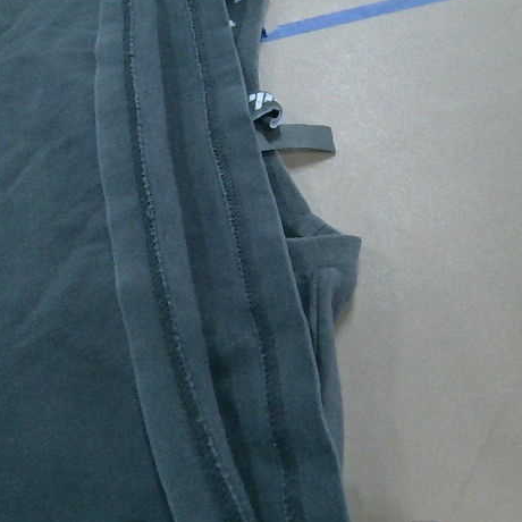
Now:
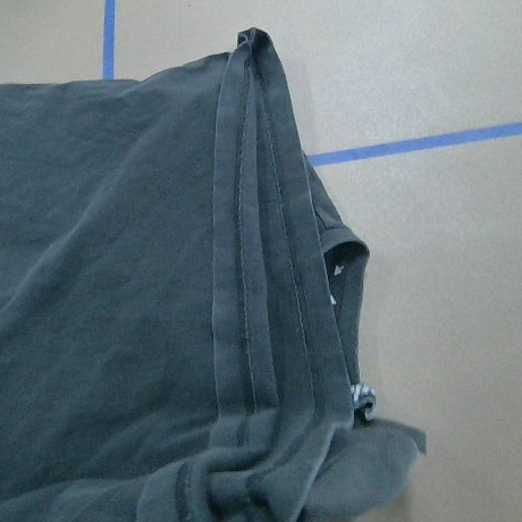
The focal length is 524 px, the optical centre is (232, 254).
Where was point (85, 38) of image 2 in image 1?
out of view
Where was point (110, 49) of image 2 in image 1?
out of view
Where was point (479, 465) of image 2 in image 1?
out of view
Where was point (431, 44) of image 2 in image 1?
out of view
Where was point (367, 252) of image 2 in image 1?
moved
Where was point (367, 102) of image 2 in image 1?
out of view
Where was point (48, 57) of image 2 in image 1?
out of view
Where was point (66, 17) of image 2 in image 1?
out of view
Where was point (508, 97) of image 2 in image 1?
out of view
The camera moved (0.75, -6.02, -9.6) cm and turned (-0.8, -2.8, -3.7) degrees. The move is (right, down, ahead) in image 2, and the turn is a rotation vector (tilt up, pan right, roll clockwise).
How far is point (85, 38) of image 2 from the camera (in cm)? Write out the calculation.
In image 1: out of view, so can't triangulate
Estimated depth ≈ 46.9 cm
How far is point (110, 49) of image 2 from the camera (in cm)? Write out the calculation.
In image 1: out of view, so can't triangulate
Estimated depth ≈ 45.8 cm
